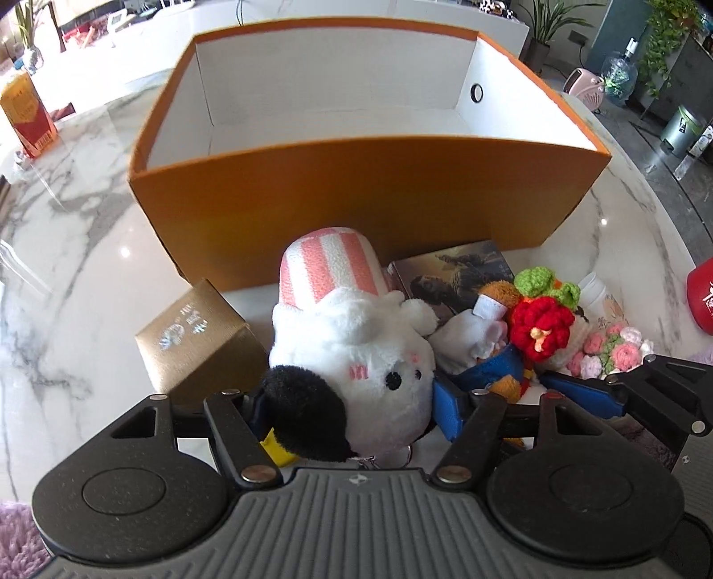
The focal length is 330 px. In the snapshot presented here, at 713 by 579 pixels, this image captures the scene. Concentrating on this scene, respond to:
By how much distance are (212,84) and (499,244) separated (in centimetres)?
31.2

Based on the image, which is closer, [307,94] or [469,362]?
[469,362]

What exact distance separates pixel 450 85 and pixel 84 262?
1.408ft

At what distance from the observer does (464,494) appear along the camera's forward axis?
0.177 feet

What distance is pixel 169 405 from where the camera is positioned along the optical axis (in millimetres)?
84

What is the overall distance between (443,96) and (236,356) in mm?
365

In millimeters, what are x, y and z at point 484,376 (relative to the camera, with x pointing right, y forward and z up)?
(61, 149, -37)

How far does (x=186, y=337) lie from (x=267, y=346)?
67mm

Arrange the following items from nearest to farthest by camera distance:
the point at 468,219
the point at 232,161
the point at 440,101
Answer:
the point at 232,161 → the point at 468,219 → the point at 440,101

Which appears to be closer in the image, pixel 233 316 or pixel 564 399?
pixel 564 399

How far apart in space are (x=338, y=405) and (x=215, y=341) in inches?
2.80

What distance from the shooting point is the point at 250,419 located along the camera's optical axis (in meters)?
0.10

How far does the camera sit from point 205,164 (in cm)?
12.6

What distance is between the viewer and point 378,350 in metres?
0.13

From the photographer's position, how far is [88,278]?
0.723 ft

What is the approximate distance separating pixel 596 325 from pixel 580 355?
0.247 ft

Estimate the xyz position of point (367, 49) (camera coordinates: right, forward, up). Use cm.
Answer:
(1.0, 26.8, 25.3)

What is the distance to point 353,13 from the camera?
3.711 feet

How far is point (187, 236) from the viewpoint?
16.3 cm

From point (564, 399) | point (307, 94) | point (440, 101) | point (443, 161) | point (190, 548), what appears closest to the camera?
point (190, 548)

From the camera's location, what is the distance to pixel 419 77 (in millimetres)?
308

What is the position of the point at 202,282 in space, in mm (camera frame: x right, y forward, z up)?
(-90, 181, 10)

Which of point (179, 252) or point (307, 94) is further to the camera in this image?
point (307, 94)
